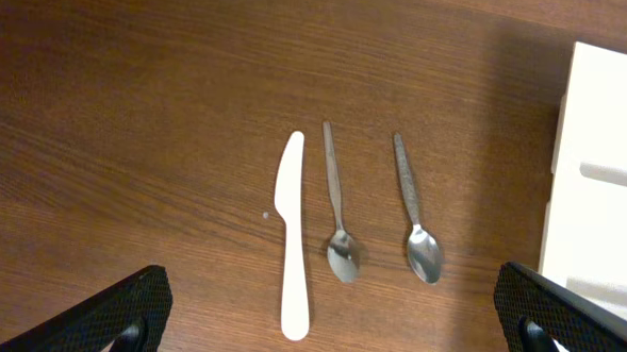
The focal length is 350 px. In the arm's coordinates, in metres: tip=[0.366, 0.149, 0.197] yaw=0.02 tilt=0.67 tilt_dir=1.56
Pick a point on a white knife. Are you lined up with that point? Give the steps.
White knife: pixel (294, 239)
Spot straight below the gripper: (329, 252)
Gap right in the image ≈ -0.031 m
Gap up in the image ≈ 0.011 m
Image right, in the arm's axes = (cos(yaw), sin(yaw)) = (cos(0.02), sin(0.02)) = (1.000, 0.020)
Image up, in the arm's axes = (-sin(yaw), cos(yaw)) = (-0.020, 1.000)
Move = gap right × image right + gap up × image up = -0.031 × (1.000, 0.020) + 0.011 × (-0.020, 1.000) = (-0.031, 0.010) m
New position = tip + move = (0.366, 0.149) + (-0.031, 0.010) = (0.335, 0.159) m
Distance to move = √((-0.031)² + 0.010²) = 0.033 m
Lined up (within 0.02 m)? 0.033 ≥ 0.02, so no
